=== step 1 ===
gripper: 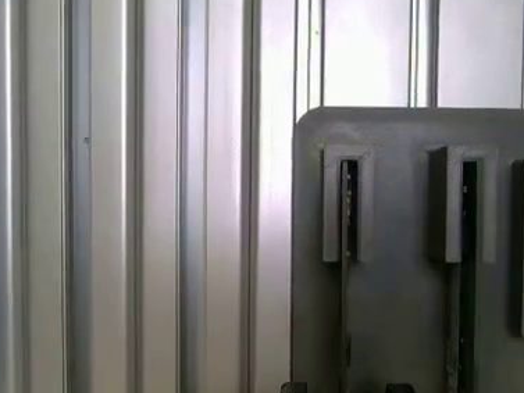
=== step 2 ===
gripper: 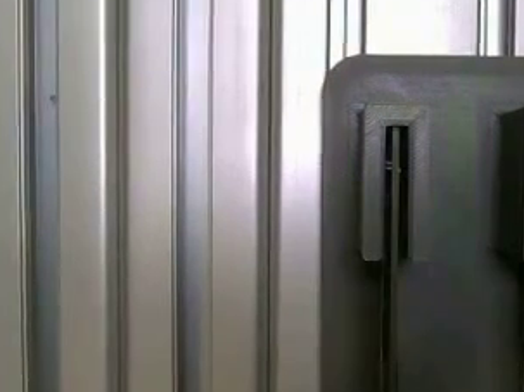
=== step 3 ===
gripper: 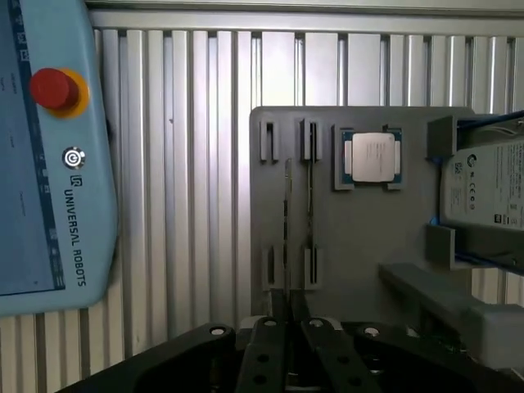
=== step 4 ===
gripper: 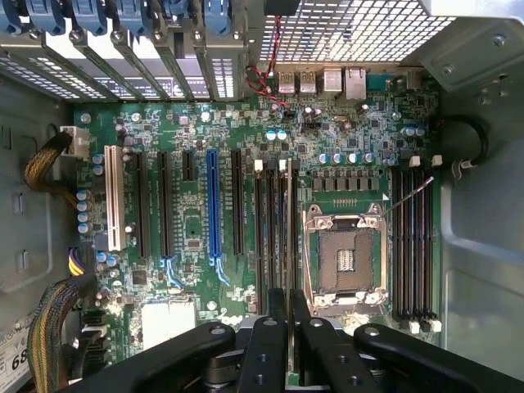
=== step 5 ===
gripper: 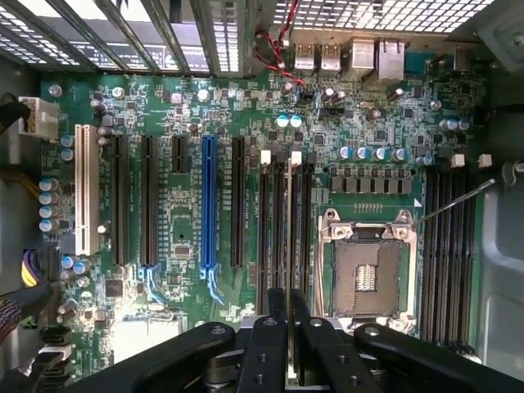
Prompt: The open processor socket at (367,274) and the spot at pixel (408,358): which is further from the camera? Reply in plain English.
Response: The open processor socket at (367,274) lies farther out.

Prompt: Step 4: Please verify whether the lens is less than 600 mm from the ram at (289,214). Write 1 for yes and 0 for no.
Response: 1

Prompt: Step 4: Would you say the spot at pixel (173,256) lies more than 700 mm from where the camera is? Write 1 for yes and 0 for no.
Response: 0

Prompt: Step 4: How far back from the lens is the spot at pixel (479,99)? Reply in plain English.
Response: The camera is 241 mm from the spot at pixel (479,99).

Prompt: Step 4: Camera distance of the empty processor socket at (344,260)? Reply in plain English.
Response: Estimated at 289 mm.

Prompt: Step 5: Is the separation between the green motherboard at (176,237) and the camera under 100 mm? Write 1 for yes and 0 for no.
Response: 0

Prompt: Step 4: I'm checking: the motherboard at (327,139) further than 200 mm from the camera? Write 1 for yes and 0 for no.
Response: 1

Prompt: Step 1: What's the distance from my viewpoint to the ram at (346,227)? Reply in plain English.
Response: Approximately 164 mm.

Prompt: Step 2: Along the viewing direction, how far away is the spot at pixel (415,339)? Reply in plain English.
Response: Looks like 172 mm.

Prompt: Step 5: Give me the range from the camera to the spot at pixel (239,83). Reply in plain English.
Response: 227 mm or so.

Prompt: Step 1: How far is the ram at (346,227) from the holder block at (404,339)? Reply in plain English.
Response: Looks like 48 mm.

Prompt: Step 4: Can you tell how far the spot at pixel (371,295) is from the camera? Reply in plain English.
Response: 290 mm from the camera.

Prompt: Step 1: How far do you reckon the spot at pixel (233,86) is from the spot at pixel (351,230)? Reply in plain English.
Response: approx 66 mm

